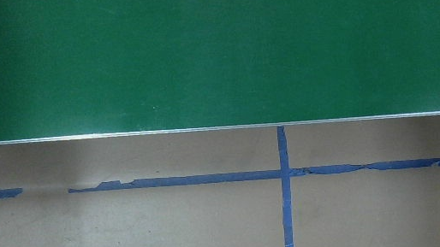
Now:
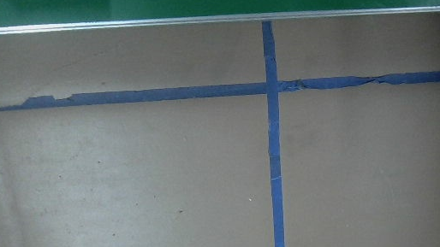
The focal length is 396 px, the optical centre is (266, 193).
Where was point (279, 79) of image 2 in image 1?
[290, 167]
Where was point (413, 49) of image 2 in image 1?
[394, 143]
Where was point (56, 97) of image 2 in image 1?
[121, 182]
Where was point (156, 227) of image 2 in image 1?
out of view
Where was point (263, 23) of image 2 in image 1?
[278, 127]
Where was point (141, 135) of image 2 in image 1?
[183, 210]
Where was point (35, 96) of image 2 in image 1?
[106, 181]
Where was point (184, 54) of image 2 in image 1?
[218, 150]
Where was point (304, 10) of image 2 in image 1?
[305, 120]
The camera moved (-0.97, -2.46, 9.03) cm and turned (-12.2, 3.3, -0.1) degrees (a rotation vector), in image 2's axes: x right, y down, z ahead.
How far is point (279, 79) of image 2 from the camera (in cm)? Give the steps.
Match in image 1: (290, 167)
Lens distortion: small
Corrected for the turn = (290, 167) rotated by (12.2, -3.3, 0.1) degrees = (268, 80)
Disparity in x = 268 - 279 = -11 px
Pixels from centre = 268 - 266 = 2 px
Depth = (focal length · move right - pixels from centre · move ahead) / disparity = (396 · (-0.97) - 2 · 9.03) / (-11) = (-384.12 - 18.06) / (-11) = -402.18 / (-11) = 36.6 cm
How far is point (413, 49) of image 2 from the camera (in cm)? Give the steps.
Match in image 1: (394, 143)
Lens distortion: small
Corrected for the turn = (394, 143) rotated by (12.2, -3.3, 0.1) degrees = (375, 55)
Disparity in x = 375 - 413 = -38 px
Pixels from centre = 375 - 266 = 109 px
Depth = (focal length · move right - pixels from centre · move ahead) / disparity = (396 · (-0.97) - 109 · 9.03) / (-38) = (-384.12 - 984.27) / (-38) = -1368.39 / (-38) = 36.0 cm
